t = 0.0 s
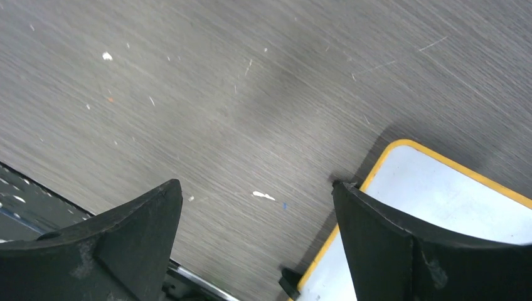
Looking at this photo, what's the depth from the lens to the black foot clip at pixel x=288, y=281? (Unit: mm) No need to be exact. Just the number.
342

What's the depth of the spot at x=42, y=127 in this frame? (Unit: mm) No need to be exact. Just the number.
319

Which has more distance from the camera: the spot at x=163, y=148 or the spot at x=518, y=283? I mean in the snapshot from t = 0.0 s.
spot at x=163, y=148

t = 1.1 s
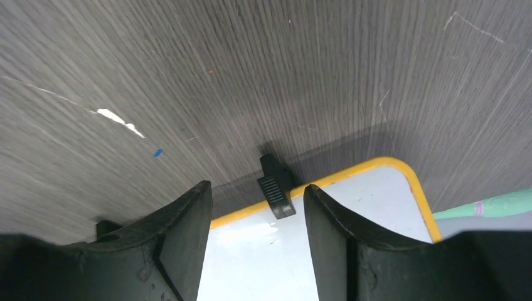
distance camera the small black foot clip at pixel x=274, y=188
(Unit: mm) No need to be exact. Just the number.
170

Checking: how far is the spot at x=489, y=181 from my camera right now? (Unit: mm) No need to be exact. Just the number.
293

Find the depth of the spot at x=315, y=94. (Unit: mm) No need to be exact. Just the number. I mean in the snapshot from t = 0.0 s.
288

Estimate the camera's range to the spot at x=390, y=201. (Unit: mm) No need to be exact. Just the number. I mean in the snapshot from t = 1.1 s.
170

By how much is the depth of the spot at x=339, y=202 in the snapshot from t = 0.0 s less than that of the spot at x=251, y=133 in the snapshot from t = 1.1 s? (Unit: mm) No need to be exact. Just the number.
23

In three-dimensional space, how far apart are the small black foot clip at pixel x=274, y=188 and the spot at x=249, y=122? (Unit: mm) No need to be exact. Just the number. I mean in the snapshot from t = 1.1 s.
44

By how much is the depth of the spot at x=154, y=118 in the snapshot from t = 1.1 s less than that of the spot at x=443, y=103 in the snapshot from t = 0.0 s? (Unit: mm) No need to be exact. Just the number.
144

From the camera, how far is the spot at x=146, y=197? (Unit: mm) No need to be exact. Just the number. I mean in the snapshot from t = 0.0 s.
117

